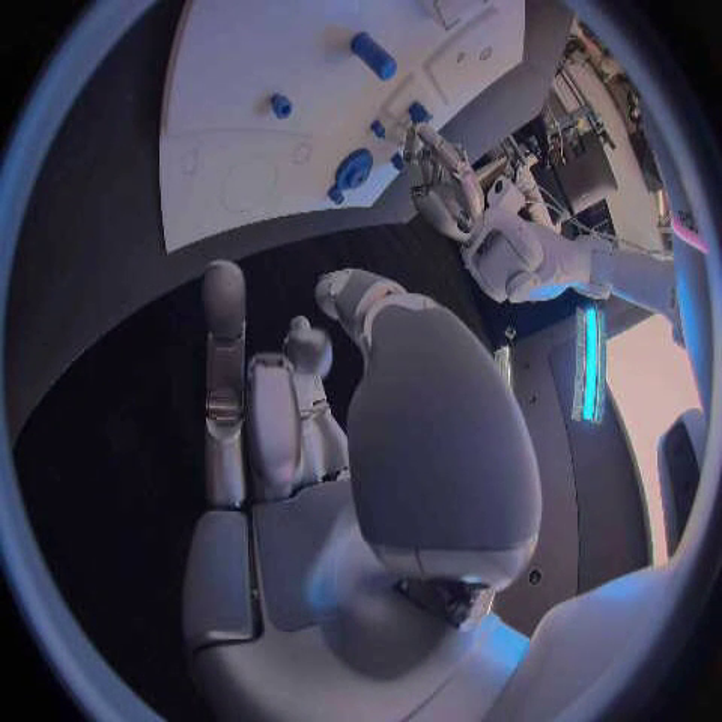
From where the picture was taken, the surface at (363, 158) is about 22.1 cm away.
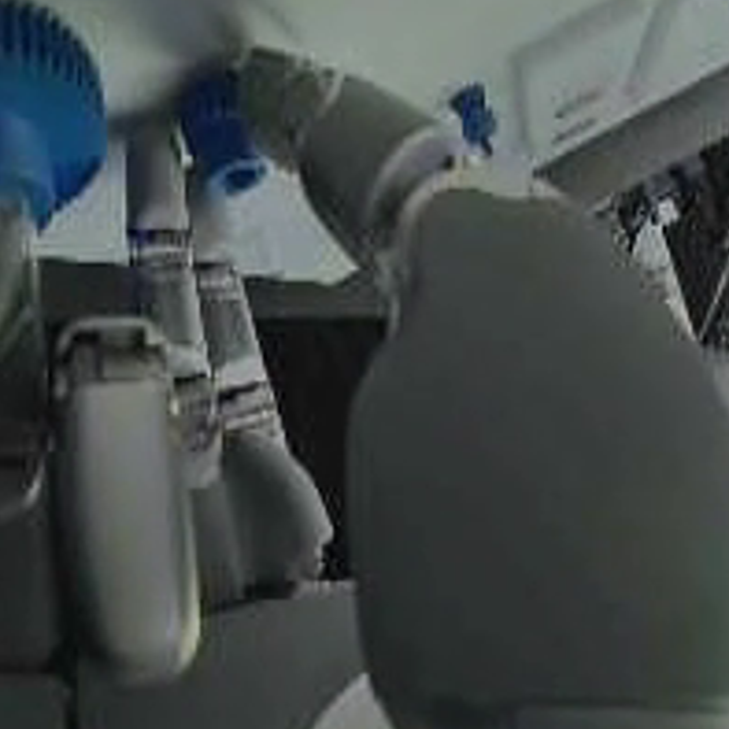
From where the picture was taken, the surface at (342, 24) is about 10.7 cm away.
